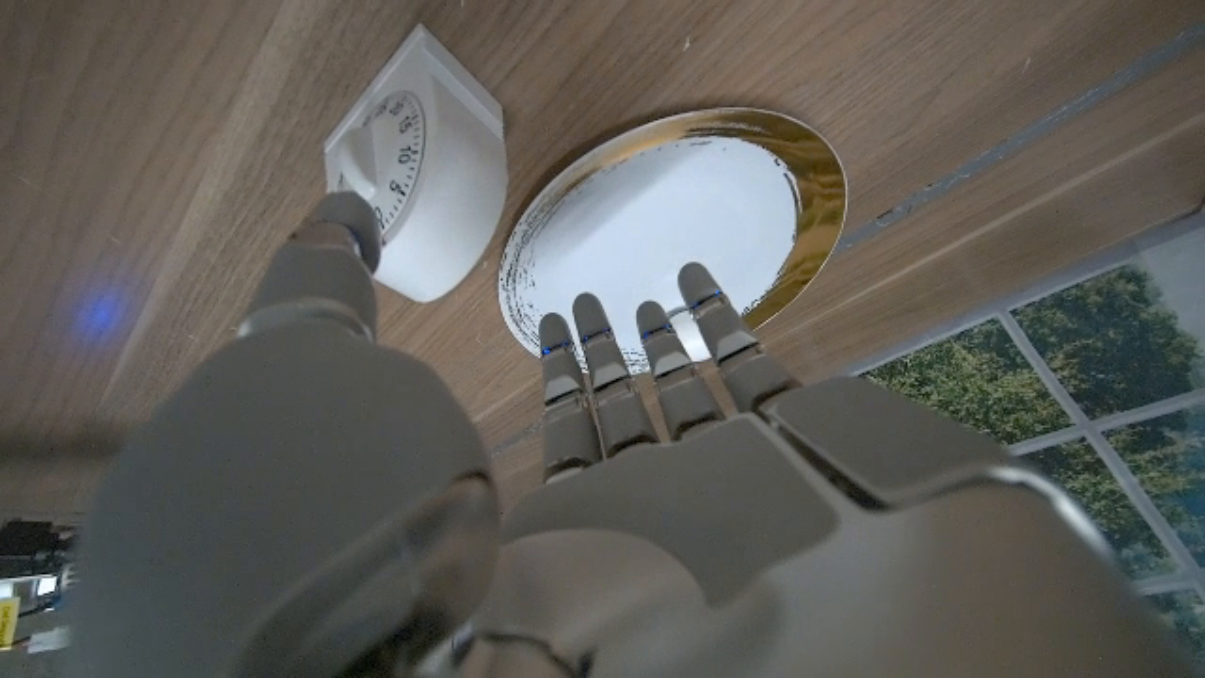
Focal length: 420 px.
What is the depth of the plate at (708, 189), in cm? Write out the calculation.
Real span ≈ 24.3 cm
Edge pixels: (515, 335), (827, 145)
Span in the image = √((827 - 515)² + (335 - 145)²) = 365 px
Distance from the camera = focal length · real span / span in the image = 420 · 24.3 / 365 = 28.0 cm
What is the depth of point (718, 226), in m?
0.304
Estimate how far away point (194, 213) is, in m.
0.229
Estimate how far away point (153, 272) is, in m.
0.254
